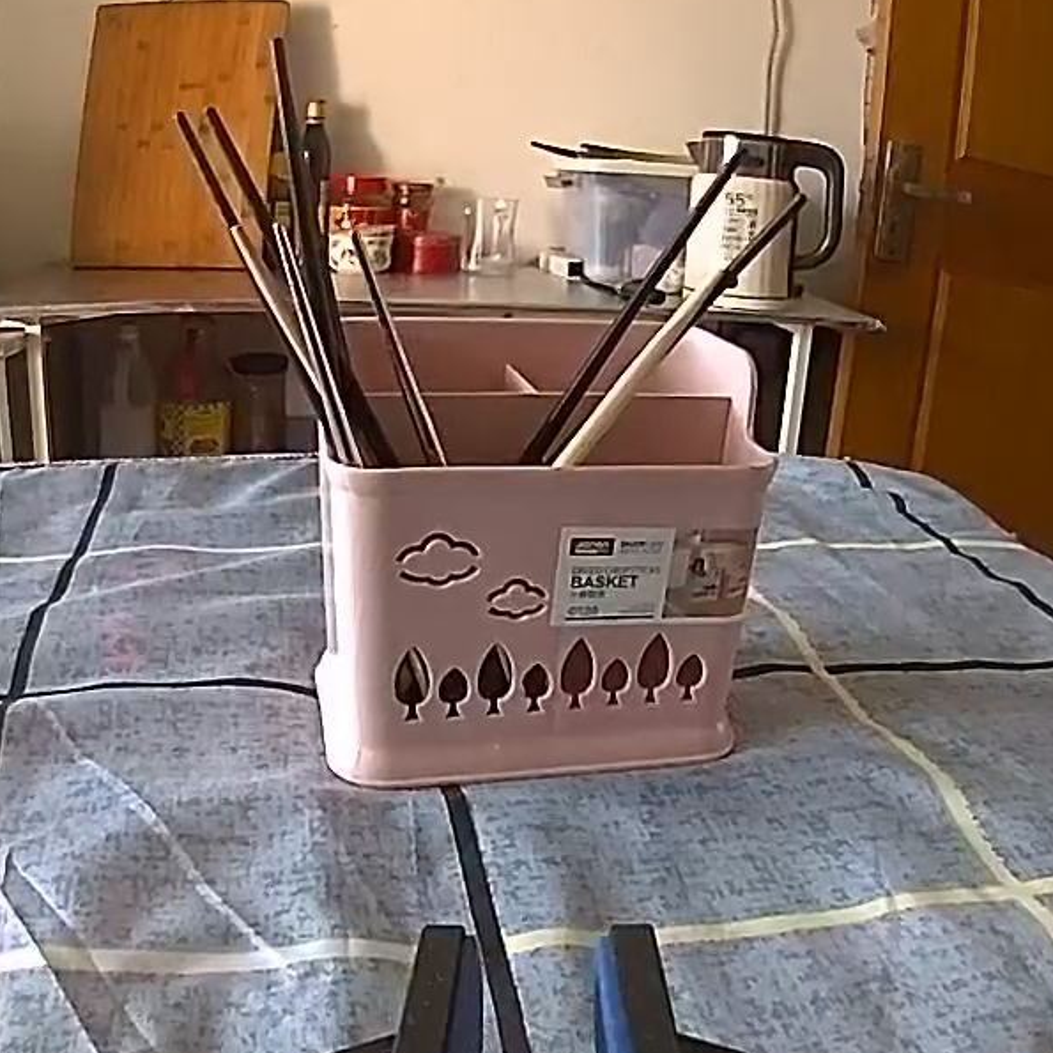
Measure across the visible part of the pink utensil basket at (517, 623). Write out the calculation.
True size ~ 14.2 cm
Opposite edges: (326, 551), (753, 558)
Size in pixels = sqrt((753 - 326)**2 + (558 - 551)**2) = 427 px
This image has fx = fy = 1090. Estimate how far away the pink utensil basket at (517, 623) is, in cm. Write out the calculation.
Depth = focal length * true size / size in pixels = 1090 * 14.2 / 427 = 36.2 cm
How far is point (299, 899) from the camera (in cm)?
30.1
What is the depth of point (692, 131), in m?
1.66
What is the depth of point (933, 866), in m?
0.33
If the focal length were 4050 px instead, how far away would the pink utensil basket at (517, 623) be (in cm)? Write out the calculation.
Depth = focal length * true size / size in pixels = 4050 * 14.2 / 427 = 134.7 cm
